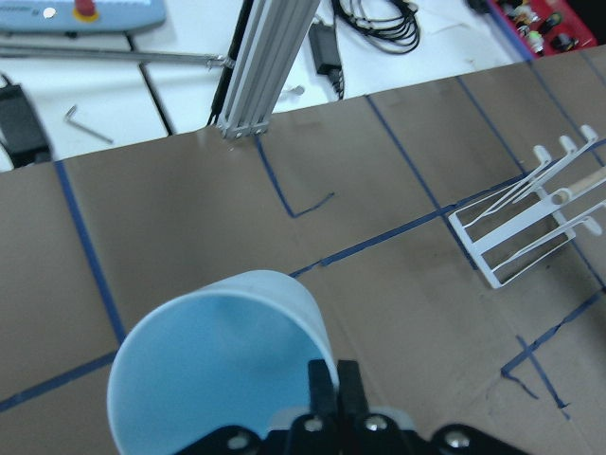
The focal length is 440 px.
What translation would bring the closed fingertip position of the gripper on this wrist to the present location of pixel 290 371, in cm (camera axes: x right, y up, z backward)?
(-2.0, -1.0, -4.8)

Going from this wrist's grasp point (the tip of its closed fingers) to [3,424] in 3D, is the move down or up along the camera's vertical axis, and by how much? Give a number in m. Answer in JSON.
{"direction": "down", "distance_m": 0.118}

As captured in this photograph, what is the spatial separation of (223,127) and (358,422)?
0.528m

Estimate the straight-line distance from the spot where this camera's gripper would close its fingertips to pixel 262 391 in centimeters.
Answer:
5.3

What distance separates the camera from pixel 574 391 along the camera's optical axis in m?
0.636

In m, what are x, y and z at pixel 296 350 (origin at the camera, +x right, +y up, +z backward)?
(-0.004, -0.058, -0.213)

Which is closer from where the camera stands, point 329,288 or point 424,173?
point 329,288

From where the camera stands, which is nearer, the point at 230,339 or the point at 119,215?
the point at 230,339

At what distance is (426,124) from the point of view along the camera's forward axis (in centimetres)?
77.8

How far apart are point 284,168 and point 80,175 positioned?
0.261 meters

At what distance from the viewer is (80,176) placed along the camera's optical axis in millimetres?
518

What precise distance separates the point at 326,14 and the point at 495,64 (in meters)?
0.451

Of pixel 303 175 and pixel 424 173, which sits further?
pixel 424 173

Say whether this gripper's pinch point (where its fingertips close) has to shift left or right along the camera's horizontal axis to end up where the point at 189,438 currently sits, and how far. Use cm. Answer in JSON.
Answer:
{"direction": "left", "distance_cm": 5.6}

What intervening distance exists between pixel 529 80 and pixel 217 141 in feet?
2.418

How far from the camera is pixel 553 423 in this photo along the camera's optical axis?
23.57 inches

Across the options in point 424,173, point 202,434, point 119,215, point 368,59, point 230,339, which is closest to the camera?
point 202,434

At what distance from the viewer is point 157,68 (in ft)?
2.348

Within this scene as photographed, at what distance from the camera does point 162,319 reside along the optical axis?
0.167m

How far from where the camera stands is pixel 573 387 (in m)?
0.639

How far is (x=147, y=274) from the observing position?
1.629 ft

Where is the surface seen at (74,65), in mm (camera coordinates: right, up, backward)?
(-349, 247, -661)

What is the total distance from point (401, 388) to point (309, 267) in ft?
0.618

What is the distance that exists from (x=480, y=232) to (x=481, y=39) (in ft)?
2.112

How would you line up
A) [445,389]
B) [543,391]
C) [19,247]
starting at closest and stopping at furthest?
1. [19,247]
2. [445,389]
3. [543,391]

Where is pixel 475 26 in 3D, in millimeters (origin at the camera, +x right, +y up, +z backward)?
(435, 519, -1121)

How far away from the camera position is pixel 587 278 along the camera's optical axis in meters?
0.753
